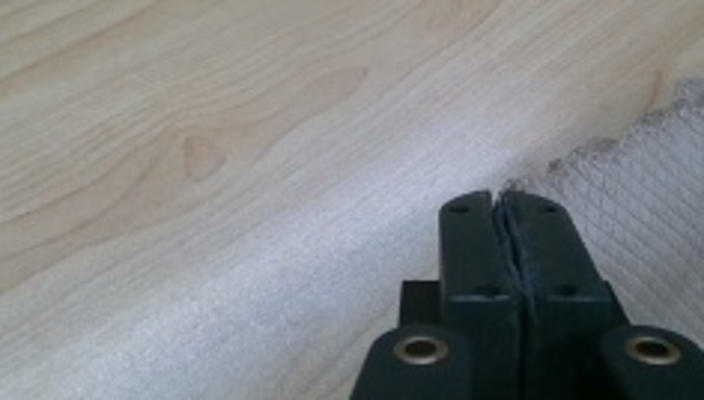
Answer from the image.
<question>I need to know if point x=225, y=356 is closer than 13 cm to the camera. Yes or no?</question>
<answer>No.</answer>
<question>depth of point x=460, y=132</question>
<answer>20.1 cm.</answer>
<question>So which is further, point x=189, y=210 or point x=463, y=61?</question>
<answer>Point x=463, y=61.</answer>
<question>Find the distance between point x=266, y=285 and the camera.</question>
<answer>17.5 cm.</answer>
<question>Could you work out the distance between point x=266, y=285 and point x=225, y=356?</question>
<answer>2.1 cm.</answer>
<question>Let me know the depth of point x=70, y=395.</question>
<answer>16.0 cm.</answer>
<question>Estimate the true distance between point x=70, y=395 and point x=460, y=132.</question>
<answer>12.7 cm.</answer>
